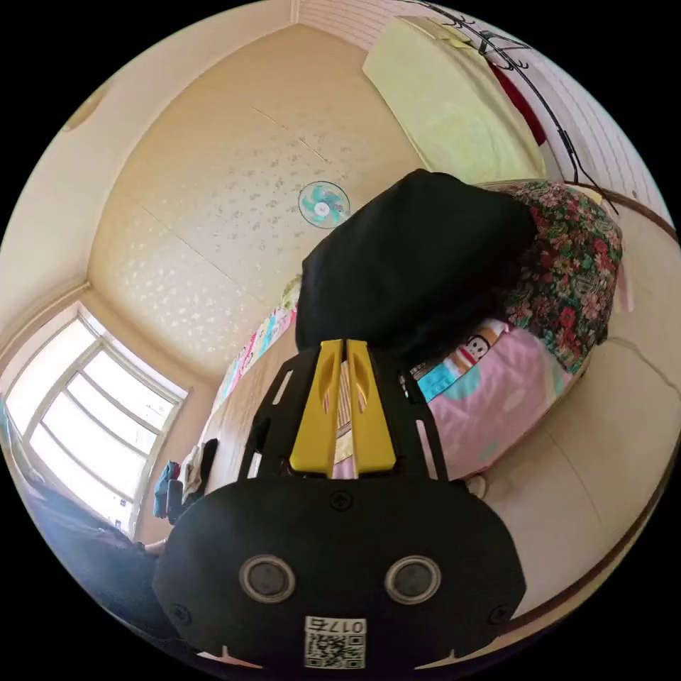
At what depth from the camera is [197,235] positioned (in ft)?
4.585

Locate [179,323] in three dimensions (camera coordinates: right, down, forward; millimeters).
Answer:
(-1839, -279, 1874)

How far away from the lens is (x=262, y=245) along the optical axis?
1.535 meters

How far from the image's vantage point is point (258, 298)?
5.927 ft

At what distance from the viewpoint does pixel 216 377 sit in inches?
91.06

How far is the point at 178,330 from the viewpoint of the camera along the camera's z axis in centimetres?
192.5

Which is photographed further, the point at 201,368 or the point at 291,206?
the point at 201,368

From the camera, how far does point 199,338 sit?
2.001 meters

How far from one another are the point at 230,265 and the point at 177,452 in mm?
2008

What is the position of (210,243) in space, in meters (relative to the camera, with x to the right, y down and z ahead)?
(-1.166, -0.950, 1.464)

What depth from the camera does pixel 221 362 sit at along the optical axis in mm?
2193

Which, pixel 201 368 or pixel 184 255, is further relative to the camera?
pixel 201 368

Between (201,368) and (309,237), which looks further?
(201,368)

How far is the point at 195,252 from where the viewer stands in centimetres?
148.3

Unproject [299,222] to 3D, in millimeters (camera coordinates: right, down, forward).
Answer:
(-312, -1041, 1457)

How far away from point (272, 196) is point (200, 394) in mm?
2357

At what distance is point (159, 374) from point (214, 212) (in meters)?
1.981

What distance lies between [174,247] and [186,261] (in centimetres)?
19.9

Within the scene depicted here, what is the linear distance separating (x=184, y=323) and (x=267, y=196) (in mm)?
1635

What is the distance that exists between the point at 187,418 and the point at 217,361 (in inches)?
30.93

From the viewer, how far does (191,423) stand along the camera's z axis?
1846 mm
